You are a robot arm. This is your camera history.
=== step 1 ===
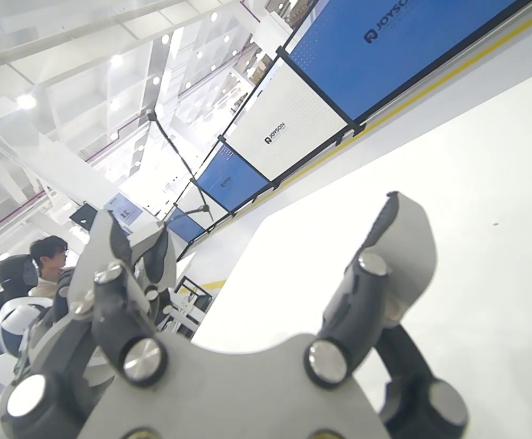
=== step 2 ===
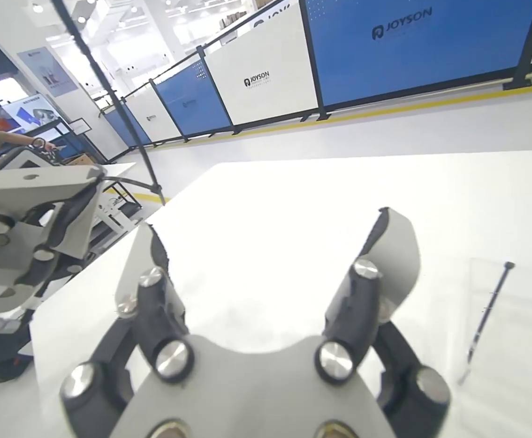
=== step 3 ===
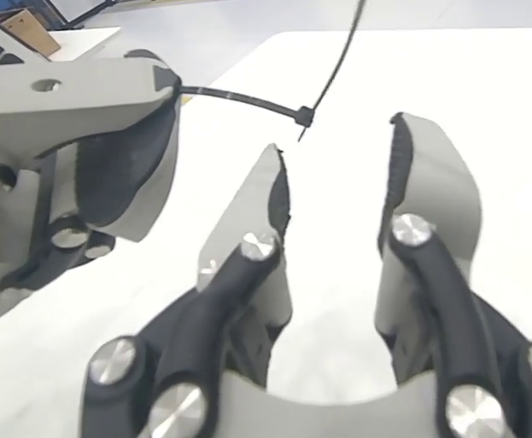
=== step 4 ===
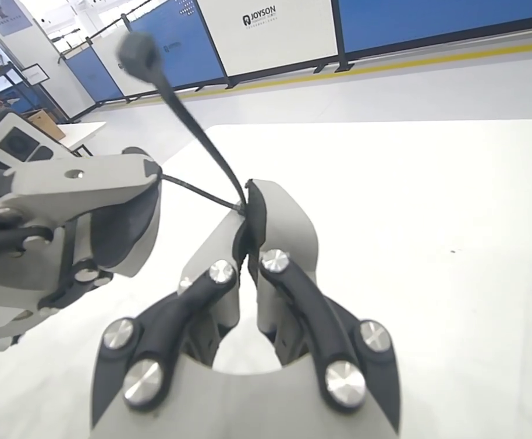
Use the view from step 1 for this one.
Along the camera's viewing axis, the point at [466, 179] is 11.4 in out.
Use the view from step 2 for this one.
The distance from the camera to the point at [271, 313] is 10.0 in.
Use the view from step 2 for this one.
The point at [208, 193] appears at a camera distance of 21.6 in.
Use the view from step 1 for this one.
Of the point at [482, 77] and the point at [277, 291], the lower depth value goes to the point at [277, 291].
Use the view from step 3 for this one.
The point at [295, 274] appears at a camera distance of 11.8 in.
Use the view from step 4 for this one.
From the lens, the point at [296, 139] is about 18.3 in away.
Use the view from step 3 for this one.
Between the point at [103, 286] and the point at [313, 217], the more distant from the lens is the point at [103, 286].
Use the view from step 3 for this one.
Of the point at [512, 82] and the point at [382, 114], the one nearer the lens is the point at [512, 82].
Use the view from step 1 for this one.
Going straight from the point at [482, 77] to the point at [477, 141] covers 66.4 in.
